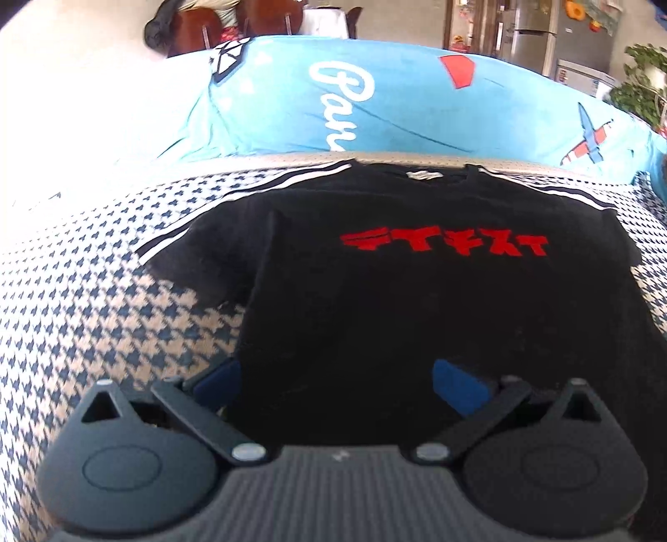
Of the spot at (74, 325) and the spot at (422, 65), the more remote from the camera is the spot at (422, 65).
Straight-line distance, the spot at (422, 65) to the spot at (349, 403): 42 centimetres.
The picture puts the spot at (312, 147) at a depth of 38 centimetres.
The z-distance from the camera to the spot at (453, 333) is 20 centimetres.
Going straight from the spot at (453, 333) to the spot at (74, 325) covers 31 centimetres.
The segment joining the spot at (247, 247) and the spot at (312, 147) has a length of 22 centimetres.
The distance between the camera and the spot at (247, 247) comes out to 23 centimetres.
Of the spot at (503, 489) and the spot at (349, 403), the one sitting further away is the spot at (349, 403).
